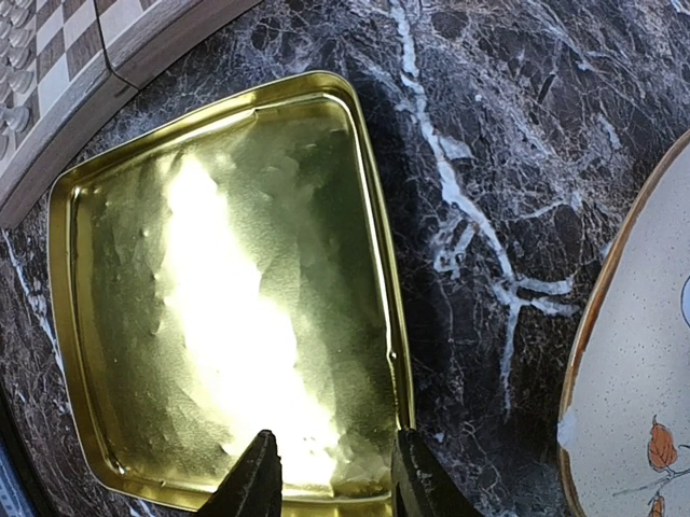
- distance camera pixel (254, 464)
No need to be exact. Reply in plain English.
- Pixel (254, 464) has a depth from the camera of 3 inches.
- distance camera pixel (577, 323)
No need to be exact. Reply in plain English.
- Pixel (577, 323) has a depth from the camera of 5 inches.
- distance camera pixel (251, 305)
No need to be exact. Reply in plain English.
- Pixel (251, 305) has a depth from the camera of 6 inches.
- distance camera pixel (609, 228)
No need to be exact. Reply in plain English.
- Pixel (609, 228) has a depth from the camera of 5 inches.
